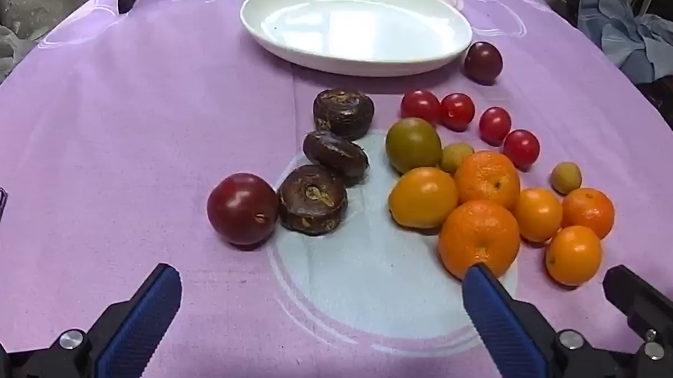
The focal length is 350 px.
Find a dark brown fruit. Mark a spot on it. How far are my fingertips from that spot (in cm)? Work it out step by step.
Where the fingertips would meet: at (319, 261), depth ≈ 13.1 cm
Dark brown fruit: at (312, 193), depth ≈ 19.8 cm
Ahead = object depth − fingertip depth = 19.8 − 13.1 = 6.7 cm
Right of the fingertips ≈ -0.5 cm
Down from the fingertips ≈ -2.2 cm
Straight-line distance = √(ahead² + right² + down²) = √(6.7² + (-0.5)² + (-2.2)²) = 7.1 cm
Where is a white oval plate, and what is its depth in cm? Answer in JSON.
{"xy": [352, 27], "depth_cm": 37.4}
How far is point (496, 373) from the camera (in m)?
0.139
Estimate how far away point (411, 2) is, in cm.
41.0
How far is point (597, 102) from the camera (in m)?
0.306
